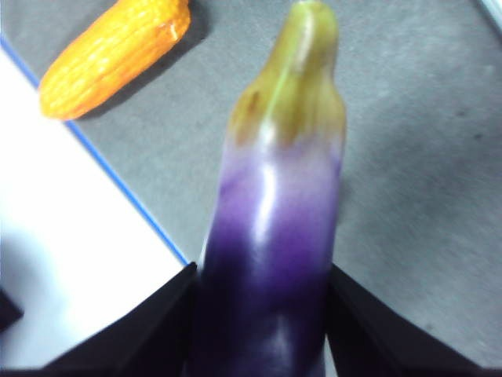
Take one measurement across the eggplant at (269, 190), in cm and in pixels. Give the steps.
Actual size ≈ 3.3 cm
Opposite edges: (219, 185), (338, 197)
Apparent size = √((338 - 219)² + (197 - 185)²) = 120 px
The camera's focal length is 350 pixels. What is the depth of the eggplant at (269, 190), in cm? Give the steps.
Distance from the camera = focal length · actual size / apparent size = 350 · 3.3 / 120 = 9.6 cm
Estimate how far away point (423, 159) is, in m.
0.30
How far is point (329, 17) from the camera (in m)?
0.10
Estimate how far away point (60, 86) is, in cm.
25.5
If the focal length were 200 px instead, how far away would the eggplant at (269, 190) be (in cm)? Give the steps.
Distance from the camera = focal length · actual size / apparent size = 200 · 3.3 / 120 = 5.5 cm
